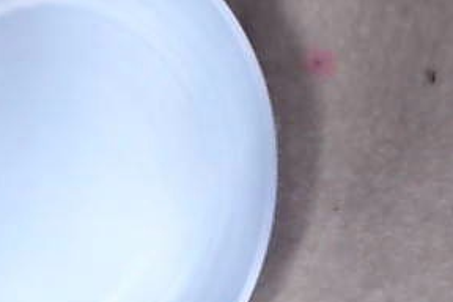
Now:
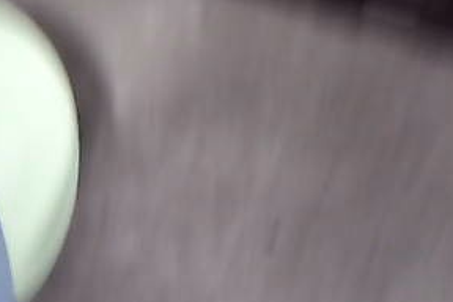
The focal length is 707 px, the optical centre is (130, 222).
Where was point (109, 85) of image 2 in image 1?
out of view
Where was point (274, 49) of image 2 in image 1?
out of view
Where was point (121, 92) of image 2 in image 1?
out of view
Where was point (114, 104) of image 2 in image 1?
out of view
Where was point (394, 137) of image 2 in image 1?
out of view
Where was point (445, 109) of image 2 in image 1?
out of view
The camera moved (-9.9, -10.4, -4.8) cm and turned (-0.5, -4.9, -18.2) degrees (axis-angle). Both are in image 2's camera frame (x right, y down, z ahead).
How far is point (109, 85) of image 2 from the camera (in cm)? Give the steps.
Same point in image 1: out of view, so can't triangulate
Depth by eye ≈ 40.1 cm
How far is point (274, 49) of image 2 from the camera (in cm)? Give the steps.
Same point in image 1: out of view, so can't triangulate
Depth by eye ≈ 36.6 cm
